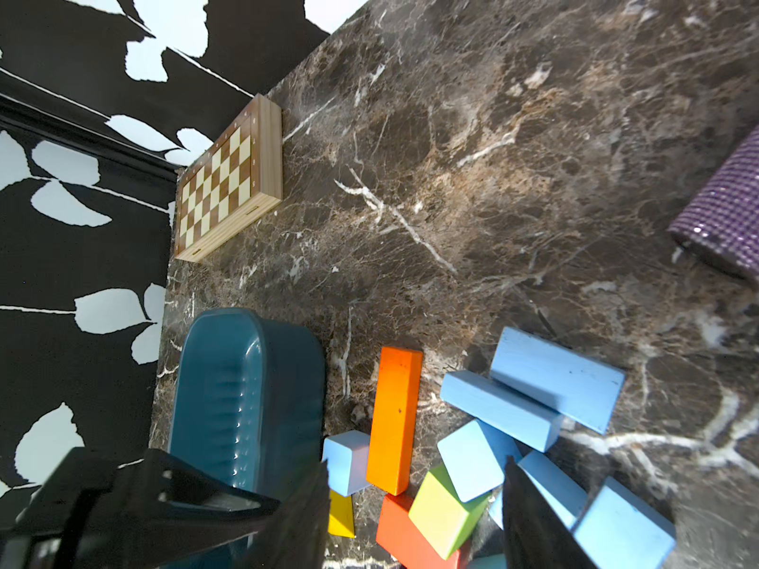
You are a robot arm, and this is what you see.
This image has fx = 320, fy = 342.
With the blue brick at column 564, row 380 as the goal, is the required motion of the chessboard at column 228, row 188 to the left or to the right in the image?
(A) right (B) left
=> (A)
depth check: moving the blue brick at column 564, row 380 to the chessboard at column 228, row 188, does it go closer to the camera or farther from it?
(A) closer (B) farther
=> (B)
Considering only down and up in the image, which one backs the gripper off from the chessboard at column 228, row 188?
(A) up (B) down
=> (B)
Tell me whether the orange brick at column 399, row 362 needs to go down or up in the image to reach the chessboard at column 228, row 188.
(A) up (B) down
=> (A)
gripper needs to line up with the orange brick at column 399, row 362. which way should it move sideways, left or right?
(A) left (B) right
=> (A)
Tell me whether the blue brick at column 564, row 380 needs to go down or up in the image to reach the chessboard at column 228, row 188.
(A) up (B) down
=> (A)
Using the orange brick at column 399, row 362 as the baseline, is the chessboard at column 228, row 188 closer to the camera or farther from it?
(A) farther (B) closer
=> (A)
